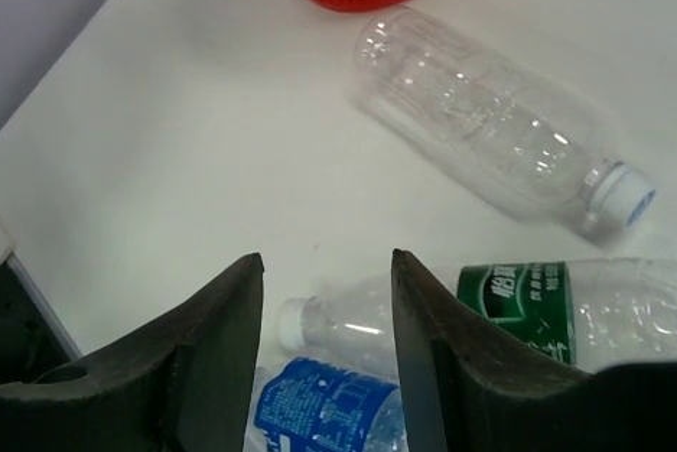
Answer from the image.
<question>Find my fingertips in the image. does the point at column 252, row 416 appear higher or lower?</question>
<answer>lower</answer>
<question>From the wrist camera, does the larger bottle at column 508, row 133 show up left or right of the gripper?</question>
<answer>right</answer>
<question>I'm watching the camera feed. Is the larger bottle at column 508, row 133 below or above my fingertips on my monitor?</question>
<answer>above</answer>
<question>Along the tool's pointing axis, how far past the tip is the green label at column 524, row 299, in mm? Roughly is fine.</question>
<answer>57</answer>
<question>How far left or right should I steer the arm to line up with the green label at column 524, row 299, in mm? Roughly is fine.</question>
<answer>93 right</answer>
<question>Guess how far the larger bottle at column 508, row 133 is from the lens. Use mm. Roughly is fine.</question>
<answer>361</answer>
